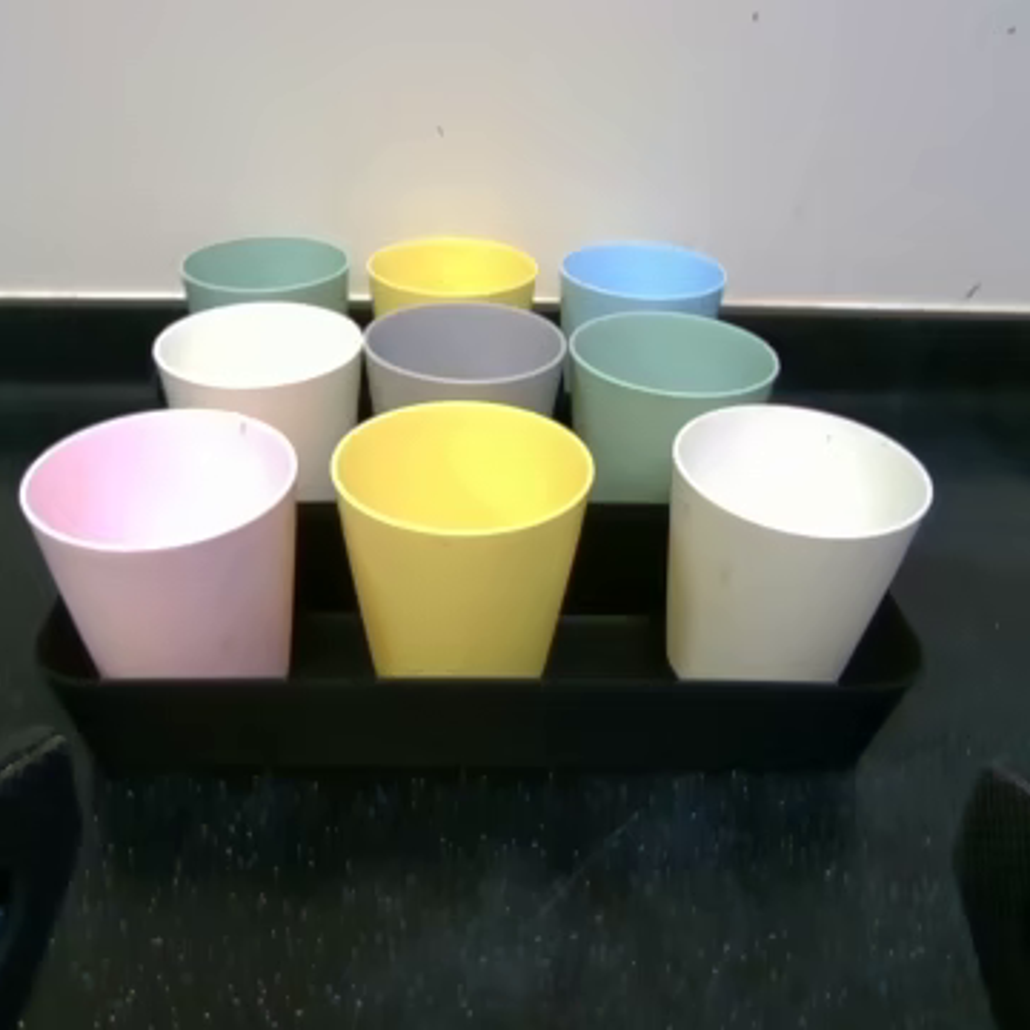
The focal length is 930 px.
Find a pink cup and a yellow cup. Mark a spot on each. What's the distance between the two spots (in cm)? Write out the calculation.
Pink cup: at (155, 496), depth ≈ 29.7 cm
Yellow cup: at (462, 473), depth ≈ 31.5 cm
Gap across the image ≈ 9.8 cm
Depth gap = 31.5 - 29.7 = 1.8 cm
Total distance = √(gap across the image² + depth gap²) = √(9.8² + 1.8²) = 10.0 cm
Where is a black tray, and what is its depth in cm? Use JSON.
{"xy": [607, 716], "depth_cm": 28.3}
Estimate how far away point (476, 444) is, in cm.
31.1
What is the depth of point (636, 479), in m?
0.362
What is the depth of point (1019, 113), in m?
0.459
